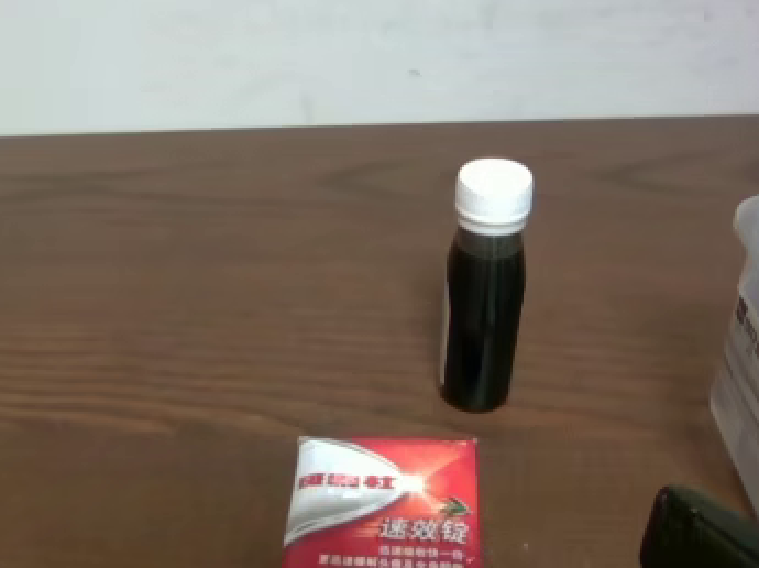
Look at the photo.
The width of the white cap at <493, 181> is 2.9 centimetres.
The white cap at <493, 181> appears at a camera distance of 28.0 centimetres.
